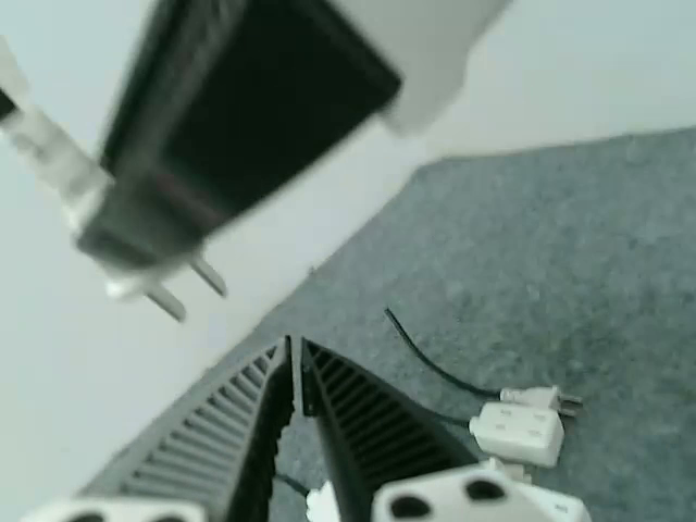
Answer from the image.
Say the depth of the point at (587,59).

about 0.593 metres

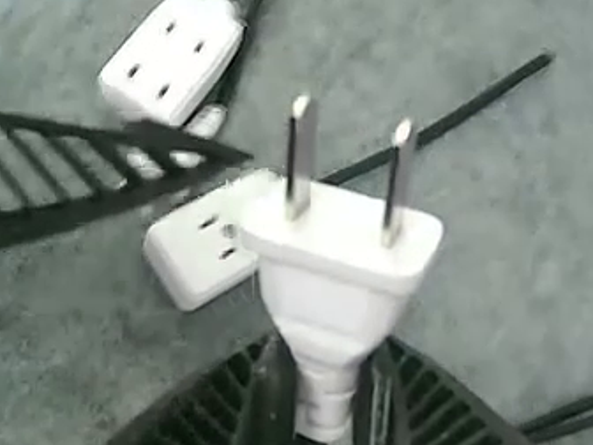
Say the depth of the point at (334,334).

about 0.104 metres

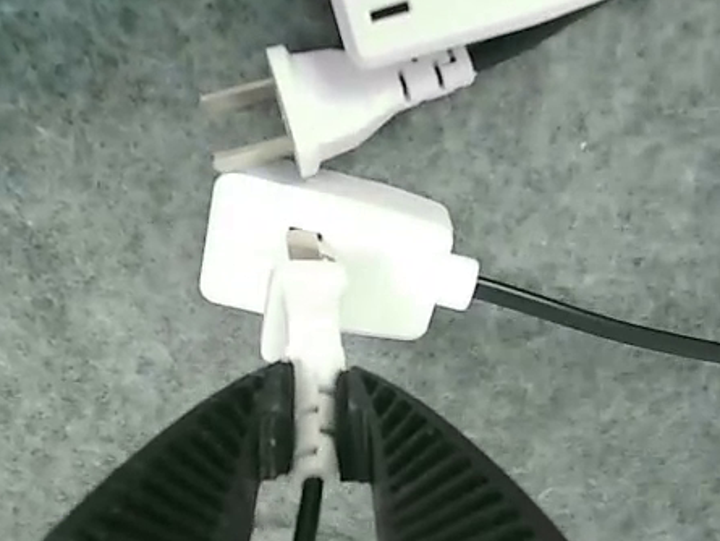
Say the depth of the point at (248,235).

about 0.151 metres

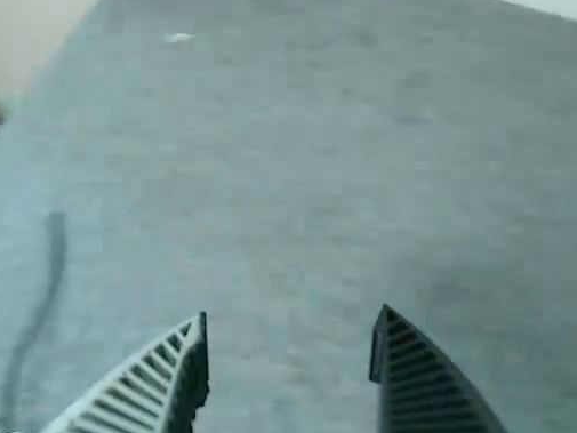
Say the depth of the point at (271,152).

about 0.312 metres

